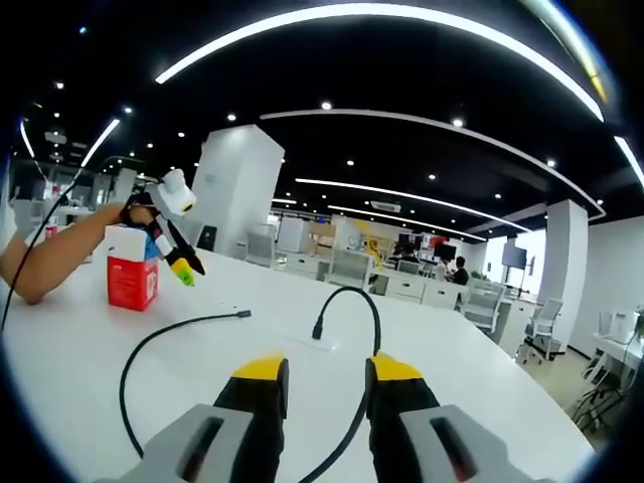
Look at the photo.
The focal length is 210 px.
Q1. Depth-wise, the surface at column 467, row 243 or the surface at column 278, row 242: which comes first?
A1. The surface at column 278, row 242.

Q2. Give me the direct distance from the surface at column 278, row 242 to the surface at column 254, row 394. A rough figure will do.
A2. 2.4 m.

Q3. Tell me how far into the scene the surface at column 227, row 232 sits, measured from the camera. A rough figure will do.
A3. 2.8 m.

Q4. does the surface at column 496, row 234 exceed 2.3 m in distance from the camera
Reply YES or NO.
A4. YES.

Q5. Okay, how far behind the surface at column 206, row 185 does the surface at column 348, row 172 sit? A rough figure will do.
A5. 1.7 m.

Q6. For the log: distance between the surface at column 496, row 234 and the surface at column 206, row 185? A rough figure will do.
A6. 6.8 m.

